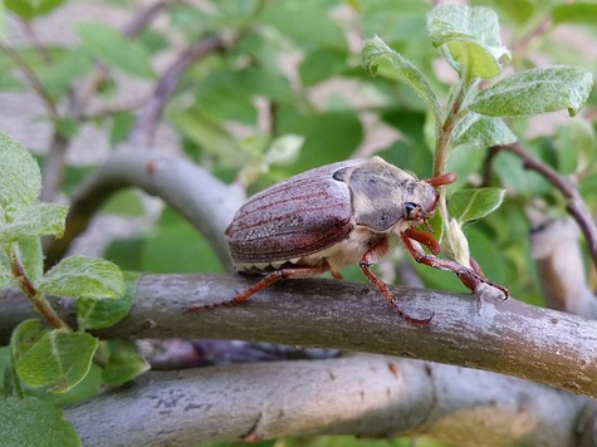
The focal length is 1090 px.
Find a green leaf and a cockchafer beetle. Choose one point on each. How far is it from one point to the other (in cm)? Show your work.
Green leaf: pixel (536, 92), depth ≈ 10.2 cm
Cockchafer beetle: pixel (338, 225), depth ≈ 12.7 cm
Difference in the image plane ≈ 2.4 cm
Depth difference = 12.7 − 10.2 = 2.5 cm
Straight-line distance = √(difference in the image plane² + depth difference²) = √(2.4² + 2.5²) = 3.5 cm
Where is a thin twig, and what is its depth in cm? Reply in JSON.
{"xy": [586, 229], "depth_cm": 12.8}
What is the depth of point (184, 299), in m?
0.12
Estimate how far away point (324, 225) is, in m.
0.13
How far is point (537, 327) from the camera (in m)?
0.11
